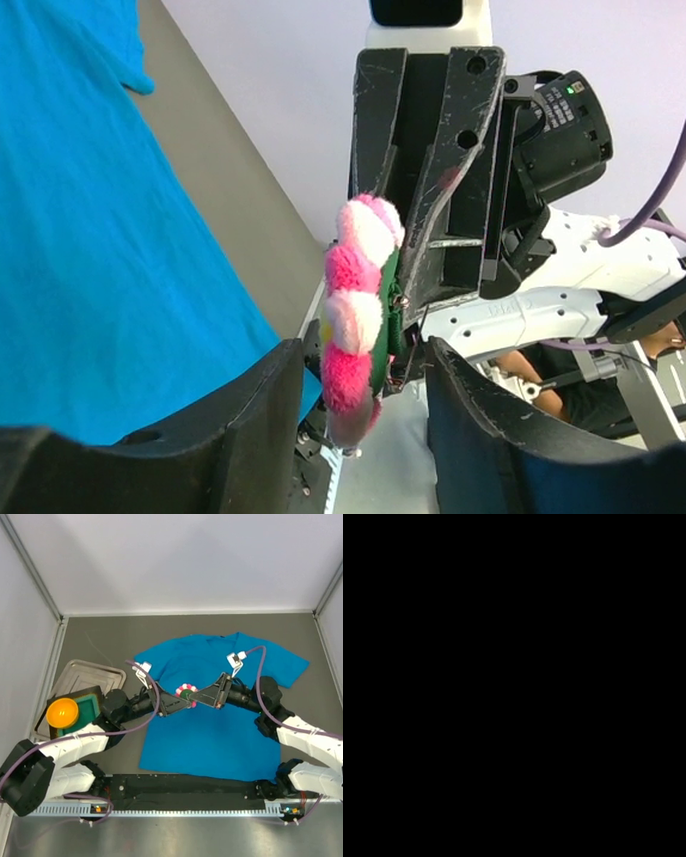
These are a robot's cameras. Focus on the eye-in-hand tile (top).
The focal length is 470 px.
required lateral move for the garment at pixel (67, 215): Left
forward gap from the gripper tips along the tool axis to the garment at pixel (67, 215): 17.7 cm
